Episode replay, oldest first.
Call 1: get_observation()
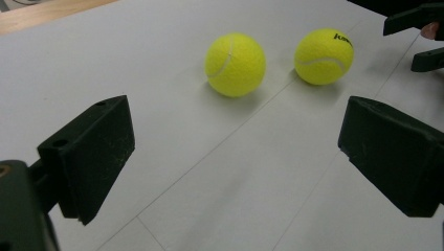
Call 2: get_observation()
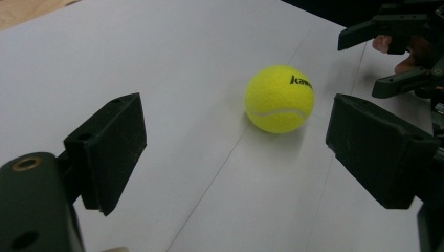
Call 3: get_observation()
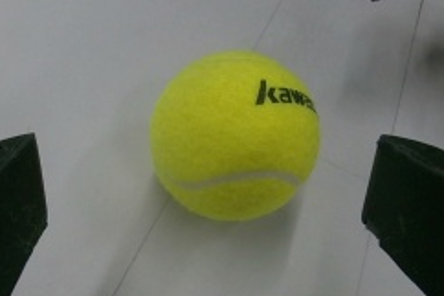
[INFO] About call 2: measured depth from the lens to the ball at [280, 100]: 19.4 centimeters
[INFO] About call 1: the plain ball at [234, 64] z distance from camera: 21.6 centimeters
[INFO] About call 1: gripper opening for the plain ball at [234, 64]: 6.2 centimeters
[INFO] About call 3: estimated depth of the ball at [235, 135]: 12.9 centimeters
